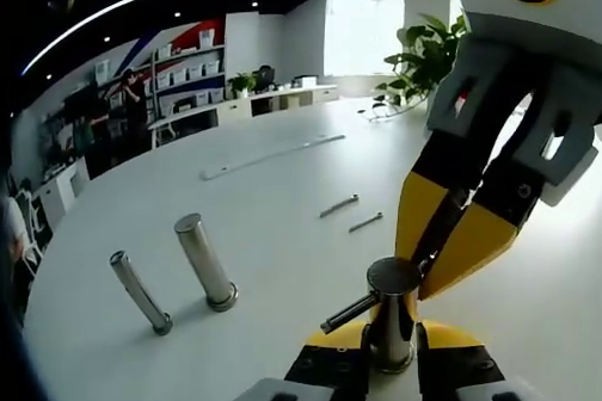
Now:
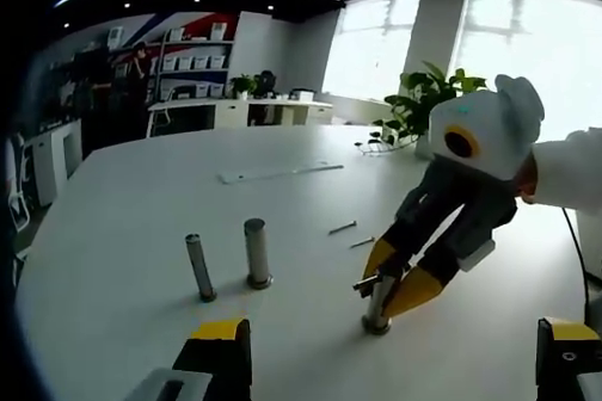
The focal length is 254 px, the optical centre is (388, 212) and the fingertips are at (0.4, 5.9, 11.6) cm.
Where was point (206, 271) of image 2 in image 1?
[147, 296]
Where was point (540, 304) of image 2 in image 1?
out of view
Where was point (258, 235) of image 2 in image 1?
[196, 236]
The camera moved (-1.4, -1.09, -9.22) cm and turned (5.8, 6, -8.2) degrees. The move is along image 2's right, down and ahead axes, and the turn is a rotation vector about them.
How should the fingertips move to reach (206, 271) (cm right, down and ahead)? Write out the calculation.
Same point in image 1: (147, 296)
Lens distortion: too large to triangulate
Depth ≈ 16.7 cm
Right of the camera ≈ -15.2 cm
Down from the camera ≈ 4.9 cm
From the fingertips = (right, down, depth) − fingertips = (-15.2, 4.9, 16.7) − (0.4, 5.9, 11.6) = (-15.6, -1.0, 5.1) cm
Between the fingers? no
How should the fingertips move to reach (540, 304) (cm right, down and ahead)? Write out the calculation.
Same point in image 1: out of view, so can't triangulate
Depth ≈ 26.5 cm
Right of the camera ≈ 19.3 cm
Down from the camera ≈ 11.7 cm
From the fingertips = (right, down, depth) − fingertips = (19.3, 11.7, 26.5) − (0.4, 5.9, 11.6) = (18.9, 5.8, 14.9) cm
Between the fingers? no
